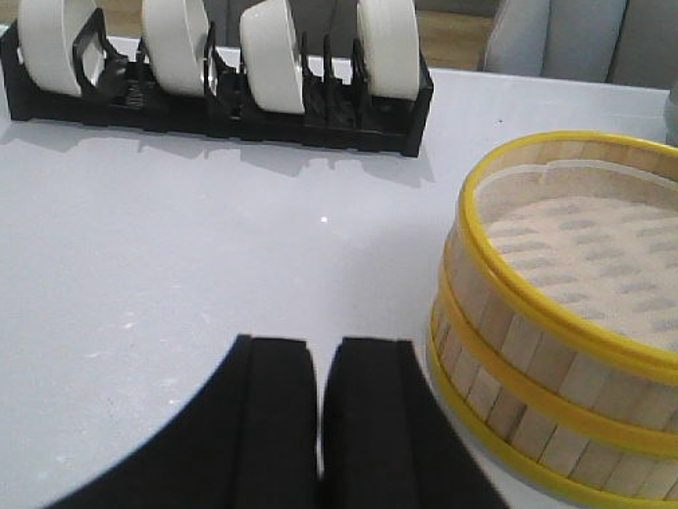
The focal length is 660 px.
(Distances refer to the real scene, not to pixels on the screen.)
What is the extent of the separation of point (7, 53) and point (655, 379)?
0.583 m

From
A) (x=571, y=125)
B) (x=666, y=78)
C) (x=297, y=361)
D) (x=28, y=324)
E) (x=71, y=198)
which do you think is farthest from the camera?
(x=666, y=78)

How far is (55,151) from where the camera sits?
60.1cm

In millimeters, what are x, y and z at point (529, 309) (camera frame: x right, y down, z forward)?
(98, 28, 342)

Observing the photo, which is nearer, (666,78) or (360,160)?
(360,160)

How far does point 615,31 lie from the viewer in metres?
1.038

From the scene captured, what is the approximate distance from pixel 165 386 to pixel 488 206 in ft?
0.788

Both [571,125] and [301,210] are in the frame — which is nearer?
[301,210]

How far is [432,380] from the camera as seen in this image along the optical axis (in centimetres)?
45.5

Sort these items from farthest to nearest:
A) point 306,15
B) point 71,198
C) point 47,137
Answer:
point 306,15, point 47,137, point 71,198

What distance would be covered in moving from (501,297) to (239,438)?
0.288 metres

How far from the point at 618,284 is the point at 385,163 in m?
0.304

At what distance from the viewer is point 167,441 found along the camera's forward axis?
0.272 ft

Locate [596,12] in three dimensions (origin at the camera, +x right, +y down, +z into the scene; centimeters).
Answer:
(39.3, -36.9, 101.4)

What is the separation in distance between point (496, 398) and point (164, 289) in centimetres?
24.6

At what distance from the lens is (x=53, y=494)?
35.4cm

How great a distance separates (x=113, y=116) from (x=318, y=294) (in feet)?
0.968

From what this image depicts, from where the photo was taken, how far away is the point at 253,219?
56.4cm

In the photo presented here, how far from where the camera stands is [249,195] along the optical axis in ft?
1.939

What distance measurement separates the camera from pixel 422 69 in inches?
26.11

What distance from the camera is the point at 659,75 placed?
1.045 m

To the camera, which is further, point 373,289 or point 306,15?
point 306,15

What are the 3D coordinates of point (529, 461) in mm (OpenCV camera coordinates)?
(112, 121, 396)
